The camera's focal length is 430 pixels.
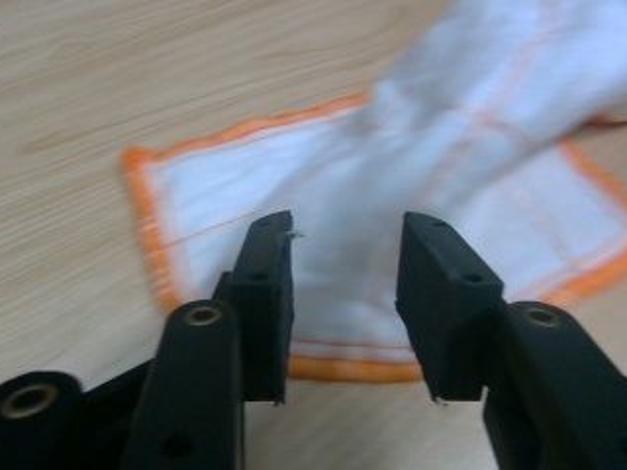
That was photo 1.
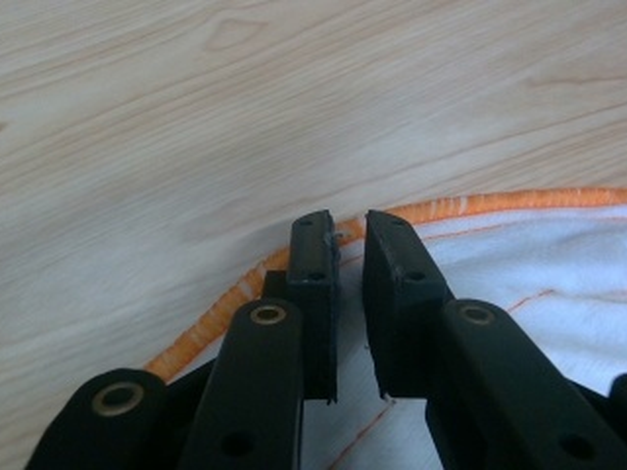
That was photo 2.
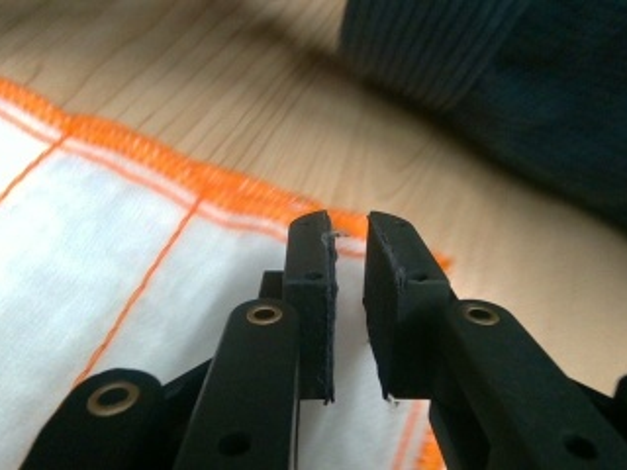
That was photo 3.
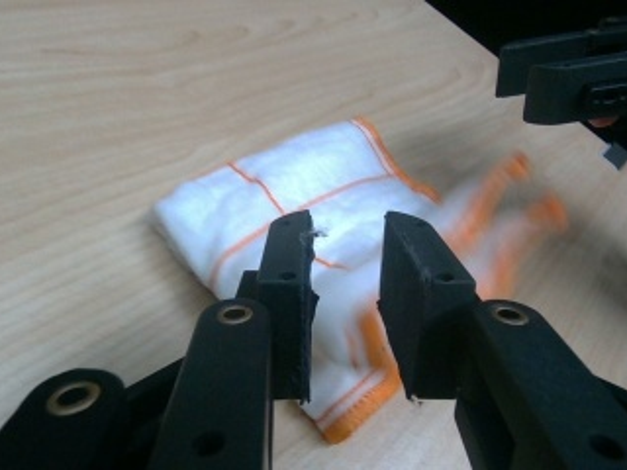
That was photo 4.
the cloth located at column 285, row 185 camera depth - 19.9cm
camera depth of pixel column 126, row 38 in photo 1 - 22.1cm
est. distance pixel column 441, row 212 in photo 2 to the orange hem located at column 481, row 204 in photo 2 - 1.2cm
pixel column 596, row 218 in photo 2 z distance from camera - 12.4cm
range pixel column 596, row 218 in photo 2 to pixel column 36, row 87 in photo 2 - 17.1cm
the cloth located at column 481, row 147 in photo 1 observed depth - 17.9cm
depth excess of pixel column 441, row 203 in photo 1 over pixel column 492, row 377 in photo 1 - 9.6cm
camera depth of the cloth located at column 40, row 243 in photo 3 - 12.6cm
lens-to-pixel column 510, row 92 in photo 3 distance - 15.0cm
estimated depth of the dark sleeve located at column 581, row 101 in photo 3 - 14.4cm
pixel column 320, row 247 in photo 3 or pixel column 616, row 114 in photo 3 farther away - Pixel column 616, row 114 in photo 3
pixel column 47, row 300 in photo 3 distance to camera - 11.9cm
